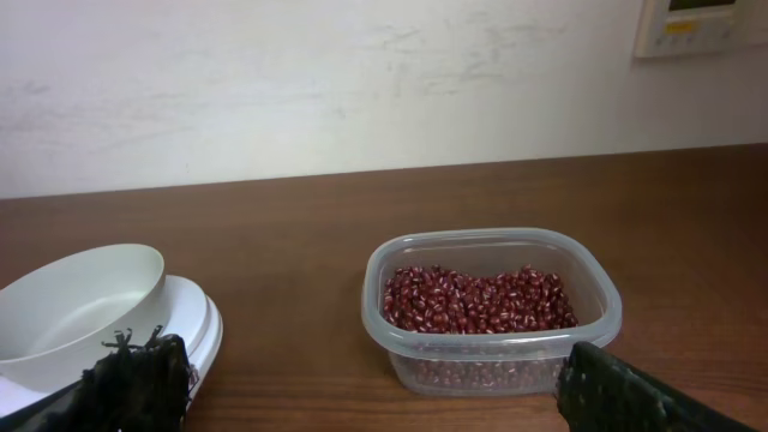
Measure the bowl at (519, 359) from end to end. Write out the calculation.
Physical span: about 15.5 cm
Edges: (361, 312), (621, 312)
Apparent span = 621 - 361 = 260 px
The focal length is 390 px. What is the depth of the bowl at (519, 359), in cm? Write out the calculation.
Depth = focal length * physical span / apparent span = 390 * 15.5 / 260 = 23.2 cm
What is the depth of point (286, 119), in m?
0.593
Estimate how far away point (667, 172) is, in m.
0.533
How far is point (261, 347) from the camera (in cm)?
32.6
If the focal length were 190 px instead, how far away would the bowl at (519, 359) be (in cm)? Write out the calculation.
Depth = focal length * physical span / apparent span = 190 * 15.5 / 260 = 11.3 cm
